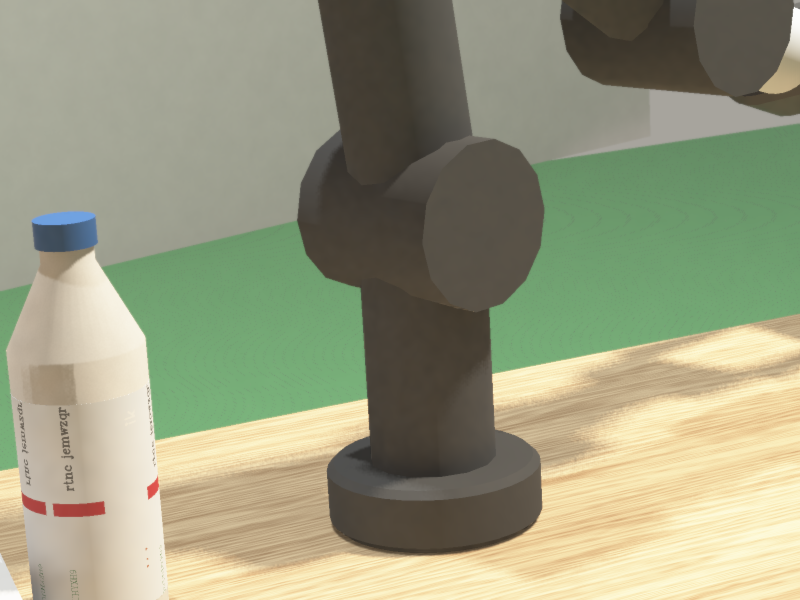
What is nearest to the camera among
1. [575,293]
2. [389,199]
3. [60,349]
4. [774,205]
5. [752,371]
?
[60,349]

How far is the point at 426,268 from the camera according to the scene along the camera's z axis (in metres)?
1.009

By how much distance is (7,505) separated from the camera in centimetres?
116.5

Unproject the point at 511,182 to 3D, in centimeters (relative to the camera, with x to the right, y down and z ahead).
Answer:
(5.8, -6.1, 104.1)

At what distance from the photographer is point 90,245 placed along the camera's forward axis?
0.940 m

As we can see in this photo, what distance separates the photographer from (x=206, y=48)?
5.398m

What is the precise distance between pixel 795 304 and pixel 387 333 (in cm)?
358.2

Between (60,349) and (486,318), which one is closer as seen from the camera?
(60,349)

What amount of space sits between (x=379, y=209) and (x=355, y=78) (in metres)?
0.068

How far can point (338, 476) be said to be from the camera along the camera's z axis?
42.54 inches

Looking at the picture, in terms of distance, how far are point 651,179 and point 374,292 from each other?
501.6 cm

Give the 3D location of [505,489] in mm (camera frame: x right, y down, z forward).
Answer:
(56, 101, 1057)

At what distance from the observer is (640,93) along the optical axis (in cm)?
664.4

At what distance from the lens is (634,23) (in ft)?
3.602

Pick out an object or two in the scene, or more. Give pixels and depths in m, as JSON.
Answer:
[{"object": "bottle", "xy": [84, 428], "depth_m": 0.936}]

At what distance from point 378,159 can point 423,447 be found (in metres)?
0.158

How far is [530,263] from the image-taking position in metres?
1.060

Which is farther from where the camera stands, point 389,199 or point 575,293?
point 575,293
